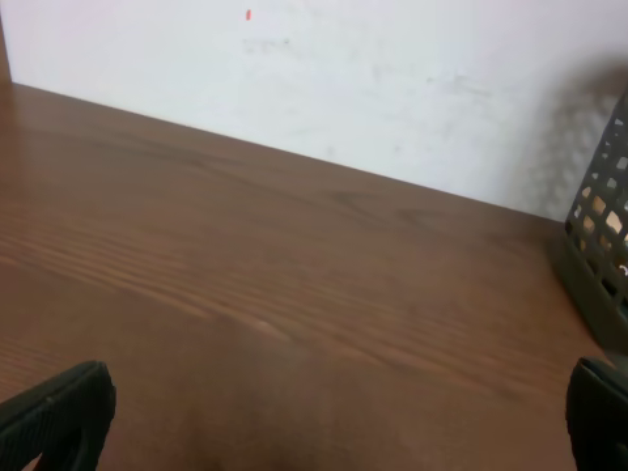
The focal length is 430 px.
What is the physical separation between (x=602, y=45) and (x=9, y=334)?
0.644 meters

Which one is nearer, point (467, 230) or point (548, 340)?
point (548, 340)

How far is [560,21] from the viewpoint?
48.5 centimetres

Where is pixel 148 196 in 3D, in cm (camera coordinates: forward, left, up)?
(45.0, 17.6, 4.1)

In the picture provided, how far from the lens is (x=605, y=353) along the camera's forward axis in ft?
1.239

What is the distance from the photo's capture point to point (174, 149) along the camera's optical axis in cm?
55.7

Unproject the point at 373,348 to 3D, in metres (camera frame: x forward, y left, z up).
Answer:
(0.331, -0.046, -0.088)

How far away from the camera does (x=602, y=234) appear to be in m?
0.413

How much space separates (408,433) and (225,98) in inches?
19.54

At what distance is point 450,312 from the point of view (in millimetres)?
387

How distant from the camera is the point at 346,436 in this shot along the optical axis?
0.264m

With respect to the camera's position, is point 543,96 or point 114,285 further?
point 543,96

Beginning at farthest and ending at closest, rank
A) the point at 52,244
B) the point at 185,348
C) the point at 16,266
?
the point at 52,244 → the point at 16,266 → the point at 185,348

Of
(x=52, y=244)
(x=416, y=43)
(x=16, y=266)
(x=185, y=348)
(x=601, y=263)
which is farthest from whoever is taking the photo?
(x=416, y=43)

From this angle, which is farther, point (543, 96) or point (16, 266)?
point (543, 96)

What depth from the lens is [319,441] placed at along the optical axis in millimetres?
258

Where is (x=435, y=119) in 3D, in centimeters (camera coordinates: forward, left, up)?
(56.7, -16.1, 15.5)

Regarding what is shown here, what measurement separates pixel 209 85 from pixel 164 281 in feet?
1.155

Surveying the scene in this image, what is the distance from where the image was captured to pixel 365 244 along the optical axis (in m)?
0.455

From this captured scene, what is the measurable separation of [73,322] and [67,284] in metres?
0.042

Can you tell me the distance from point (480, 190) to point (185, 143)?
0.421m

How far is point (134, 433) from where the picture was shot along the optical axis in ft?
0.787

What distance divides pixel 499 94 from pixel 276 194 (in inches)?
12.17
